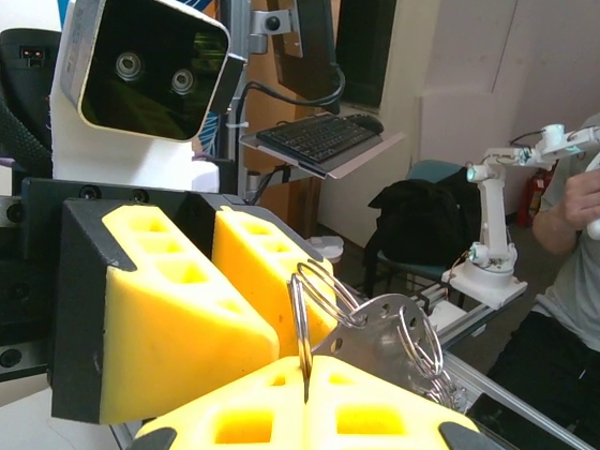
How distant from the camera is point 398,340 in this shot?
10.3 cm

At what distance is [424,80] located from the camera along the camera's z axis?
2230 millimetres

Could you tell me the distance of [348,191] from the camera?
2.813 meters

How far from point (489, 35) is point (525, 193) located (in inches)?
62.96

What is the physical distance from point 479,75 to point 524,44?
462 mm

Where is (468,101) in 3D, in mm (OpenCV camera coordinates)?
(1012, -742, 2510)

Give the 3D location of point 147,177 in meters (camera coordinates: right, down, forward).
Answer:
(-0.057, -0.018, 0.156)

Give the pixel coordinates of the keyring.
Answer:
(299,308)

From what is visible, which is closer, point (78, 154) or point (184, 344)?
point (184, 344)

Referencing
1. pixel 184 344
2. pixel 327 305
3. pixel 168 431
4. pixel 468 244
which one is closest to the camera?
pixel 168 431

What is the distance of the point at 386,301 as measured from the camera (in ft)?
0.344

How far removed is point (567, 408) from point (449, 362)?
23.0 centimetres

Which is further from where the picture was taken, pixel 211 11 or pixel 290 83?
pixel 290 83

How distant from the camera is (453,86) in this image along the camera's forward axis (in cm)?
238.0

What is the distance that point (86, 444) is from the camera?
1.992 ft

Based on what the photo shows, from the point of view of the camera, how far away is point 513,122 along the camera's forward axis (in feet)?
9.566

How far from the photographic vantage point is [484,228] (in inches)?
38.09

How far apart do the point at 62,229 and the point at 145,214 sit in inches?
0.86
